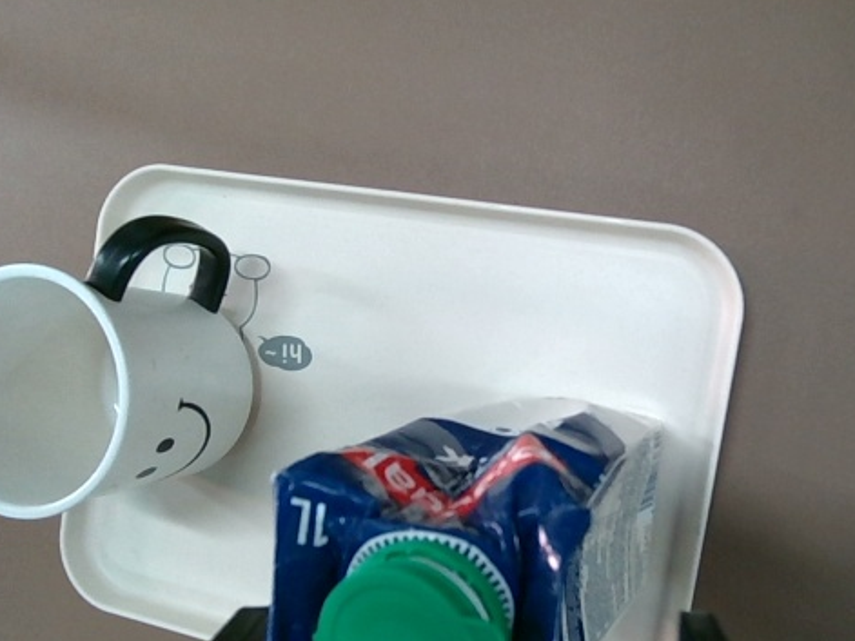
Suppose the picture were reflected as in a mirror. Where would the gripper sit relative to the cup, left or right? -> Left
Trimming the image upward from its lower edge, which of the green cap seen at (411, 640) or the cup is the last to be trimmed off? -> The cup
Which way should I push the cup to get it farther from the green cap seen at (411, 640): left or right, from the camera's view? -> Left
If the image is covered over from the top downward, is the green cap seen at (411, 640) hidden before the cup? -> No
